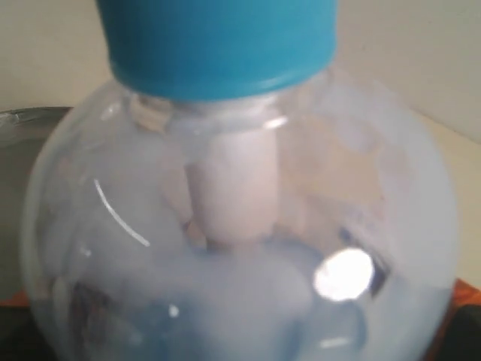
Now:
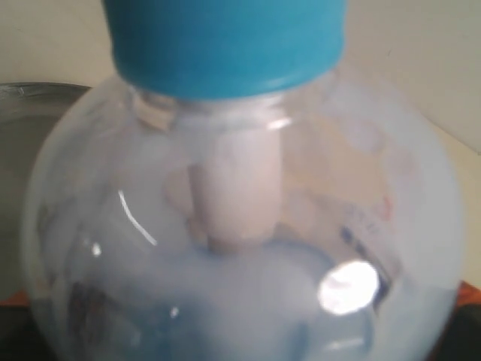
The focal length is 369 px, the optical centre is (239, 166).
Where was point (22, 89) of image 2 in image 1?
[17, 115]
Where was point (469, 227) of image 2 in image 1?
[456, 206]
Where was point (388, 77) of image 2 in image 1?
[367, 75]
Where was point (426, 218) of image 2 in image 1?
[411, 200]
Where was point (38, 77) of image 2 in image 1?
[33, 104]
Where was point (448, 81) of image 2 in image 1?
[423, 71]
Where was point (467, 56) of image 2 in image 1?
[437, 45]
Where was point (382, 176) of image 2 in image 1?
[364, 164]
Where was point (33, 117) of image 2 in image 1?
[29, 139]
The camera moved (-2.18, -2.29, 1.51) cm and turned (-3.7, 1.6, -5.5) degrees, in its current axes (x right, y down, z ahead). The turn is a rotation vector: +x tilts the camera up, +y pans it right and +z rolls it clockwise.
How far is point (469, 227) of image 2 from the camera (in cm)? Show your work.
In image 1: (456, 206)
Lens distortion: small
With the camera's turn undone = (456, 206) rotated by (3.7, -1.6, 5.5) degrees = (437, 201)
Shift in x = 437 - 469 = -32 px
Pixels from centre = 437 - 239 = 198 px
Depth = (focal length * move right - pixels from centre * move ahead) / shift = (369 * (-2.18) - 198 * 1.51) / (-32) = (-804.42 - 298.98) / (-32) = -1103.4 / (-32) = 34.5 cm
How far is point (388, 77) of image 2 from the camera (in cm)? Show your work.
In image 1: (367, 75)
Lens distortion: small
With the camera's turn undone = (367, 75) rotated by (3.7, -1.6, 5.5) degrees = (367, 63)
Shift in x = 367 - 388 = -21 px
Pixels from centre = 367 - 239 = 128 px
Depth = (focal length * move right - pixels from centre * move ahead) / shift = (369 * (-2.18) - 128 * 1.51) / (-21) = (-804.42 - 193.28) / (-21) = -997.7 / (-21) = 47.5 cm
